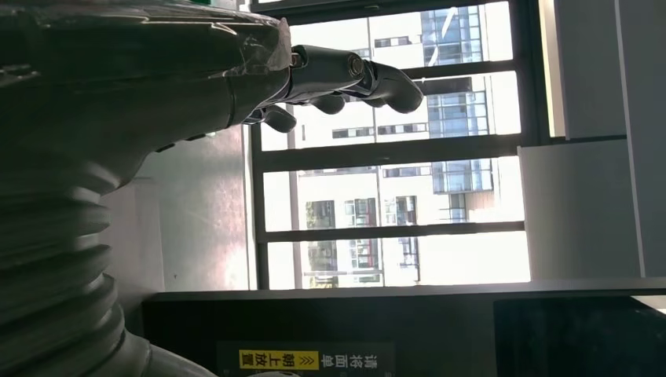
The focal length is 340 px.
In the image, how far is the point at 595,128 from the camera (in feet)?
5.229

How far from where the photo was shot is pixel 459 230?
1.846 m

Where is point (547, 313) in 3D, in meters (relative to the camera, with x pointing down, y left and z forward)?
(0.121, -0.202, 0.317)

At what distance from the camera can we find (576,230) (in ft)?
5.222

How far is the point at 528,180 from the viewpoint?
166.6 cm

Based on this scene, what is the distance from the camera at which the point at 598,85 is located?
5.195 ft

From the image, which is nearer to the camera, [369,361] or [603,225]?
[369,361]

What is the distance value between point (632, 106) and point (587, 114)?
0.175 metres

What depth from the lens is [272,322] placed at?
1.161ft

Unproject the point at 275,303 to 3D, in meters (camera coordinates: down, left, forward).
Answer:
(0.124, 0.061, 0.356)

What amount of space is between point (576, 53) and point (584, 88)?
173 mm

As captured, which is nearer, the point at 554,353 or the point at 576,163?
the point at 554,353

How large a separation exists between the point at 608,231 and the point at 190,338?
1.866m

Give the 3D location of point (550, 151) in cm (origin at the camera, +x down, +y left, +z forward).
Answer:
(-16.7, -106.7, 165.3)

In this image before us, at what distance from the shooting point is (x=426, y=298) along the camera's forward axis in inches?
13.18

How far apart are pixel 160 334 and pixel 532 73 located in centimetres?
200.7

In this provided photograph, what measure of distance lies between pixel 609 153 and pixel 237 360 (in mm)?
1900

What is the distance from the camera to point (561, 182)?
64.11 inches

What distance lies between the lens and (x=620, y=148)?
1.577 meters

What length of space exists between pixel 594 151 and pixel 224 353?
6.170 ft

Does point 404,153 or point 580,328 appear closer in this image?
point 580,328
